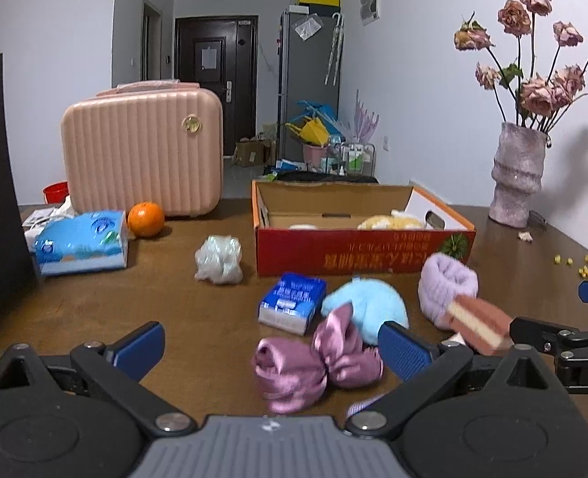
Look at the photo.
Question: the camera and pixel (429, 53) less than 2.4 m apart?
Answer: Yes.

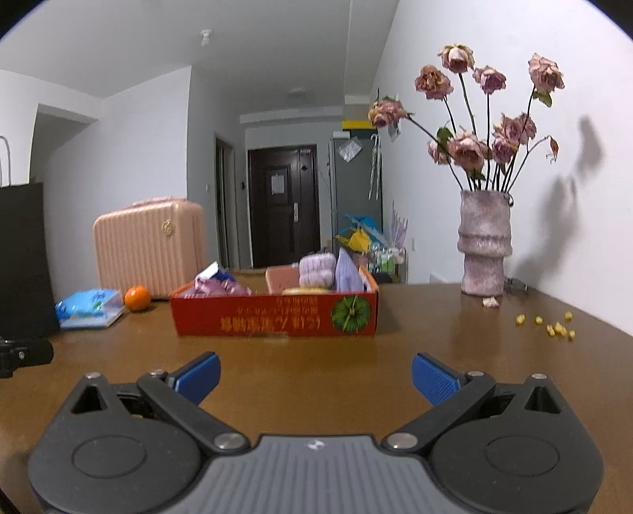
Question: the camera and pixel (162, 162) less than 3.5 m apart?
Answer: Yes.

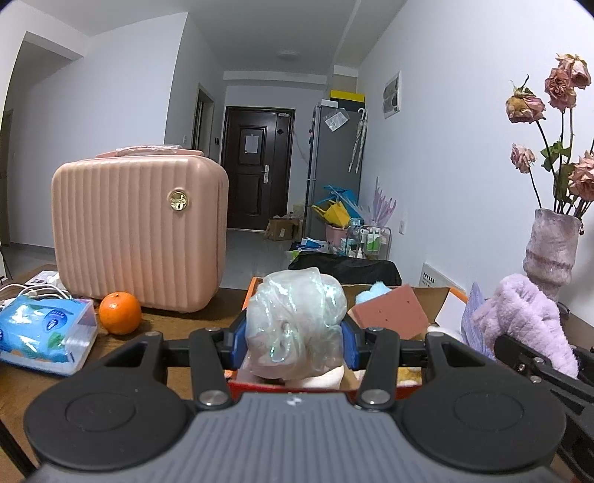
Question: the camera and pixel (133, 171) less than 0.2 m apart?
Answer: No.

